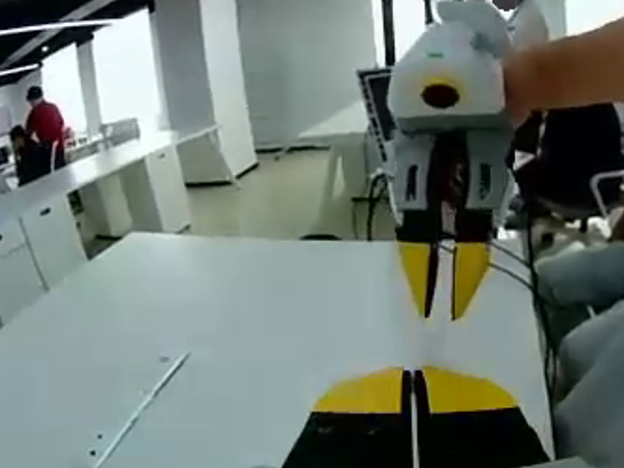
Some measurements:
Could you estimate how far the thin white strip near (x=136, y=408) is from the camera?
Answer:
556 mm.
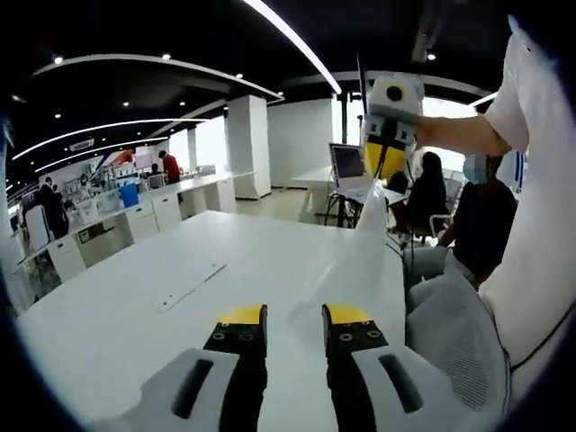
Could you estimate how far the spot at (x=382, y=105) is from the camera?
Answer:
216 mm.
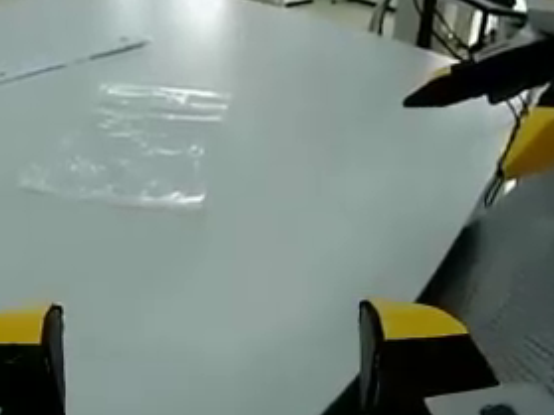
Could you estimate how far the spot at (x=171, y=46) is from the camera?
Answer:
663 mm.
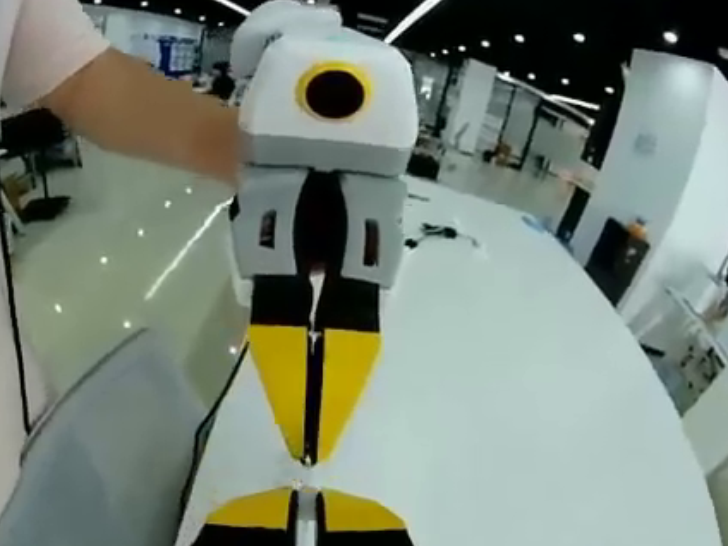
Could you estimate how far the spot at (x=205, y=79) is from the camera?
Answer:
5046 mm.
